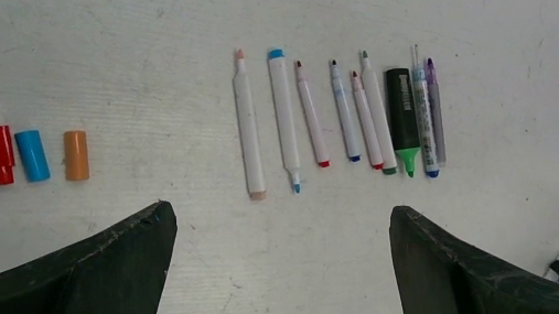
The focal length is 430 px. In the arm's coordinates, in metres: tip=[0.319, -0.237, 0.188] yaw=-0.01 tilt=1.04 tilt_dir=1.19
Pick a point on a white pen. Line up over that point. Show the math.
White pen: at (276, 56)
Spot straight below the gripper: (157, 200)
Gap right in the picture ≈ 0.085 m
Gap up in the picture ≈ 0.110 m
Picture right, in the arm's axes = (cos(yaw), sin(yaw)) = (cos(-0.01), sin(-0.01)) = (1.000, -0.010)
Picture up, in the arm's axes = (-sin(yaw), cos(yaw)) = (0.010, 1.000)
Move = gap right × picture right + gap up × picture up = 0.085 × (1.000, -0.010) + 0.110 × (0.010, 1.000) = (0.086, 0.109) m
Target = tip + move = (0.319, -0.237) + (0.086, 0.109) = (0.405, -0.128) m
Length of the move = √(0.086² + 0.109²) = 0.139 m
Lined up before the move (within 0.02 m)? 0.139 ≥ 0.02, so no
